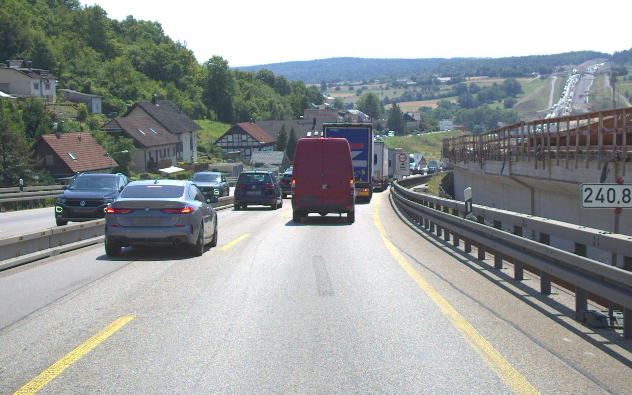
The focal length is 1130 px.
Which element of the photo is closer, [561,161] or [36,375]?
[36,375]

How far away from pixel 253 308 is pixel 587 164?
89.4 feet

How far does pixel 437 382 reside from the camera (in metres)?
8.47

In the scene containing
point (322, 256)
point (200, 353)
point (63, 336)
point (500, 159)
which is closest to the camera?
point (200, 353)

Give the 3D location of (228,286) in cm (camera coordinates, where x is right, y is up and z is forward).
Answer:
(-117, -126, 1544)

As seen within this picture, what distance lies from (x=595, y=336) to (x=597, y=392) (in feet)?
9.85

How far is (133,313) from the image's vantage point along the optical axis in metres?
12.4

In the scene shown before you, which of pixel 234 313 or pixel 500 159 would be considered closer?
pixel 234 313

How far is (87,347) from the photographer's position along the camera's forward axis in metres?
9.93

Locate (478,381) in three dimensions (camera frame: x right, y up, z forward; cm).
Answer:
(125, -142, 858)

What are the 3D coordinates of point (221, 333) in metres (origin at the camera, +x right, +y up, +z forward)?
(-0.91, -1.37, 11.12)

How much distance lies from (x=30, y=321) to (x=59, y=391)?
13.0 feet

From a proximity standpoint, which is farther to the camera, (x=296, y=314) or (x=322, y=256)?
(x=322, y=256)

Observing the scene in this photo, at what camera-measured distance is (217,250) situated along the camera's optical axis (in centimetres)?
2261

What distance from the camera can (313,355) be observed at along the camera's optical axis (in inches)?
377

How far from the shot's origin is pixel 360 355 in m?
9.61

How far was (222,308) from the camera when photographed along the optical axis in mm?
12863

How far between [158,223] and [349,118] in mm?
38659

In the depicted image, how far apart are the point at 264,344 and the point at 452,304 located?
3.73 meters

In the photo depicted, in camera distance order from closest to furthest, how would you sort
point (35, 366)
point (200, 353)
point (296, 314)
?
point (35, 366), point (200, 353), point (296, 314)

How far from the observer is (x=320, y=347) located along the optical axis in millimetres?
9927

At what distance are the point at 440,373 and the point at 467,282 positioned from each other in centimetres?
742

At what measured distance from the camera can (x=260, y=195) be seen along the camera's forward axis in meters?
46.2
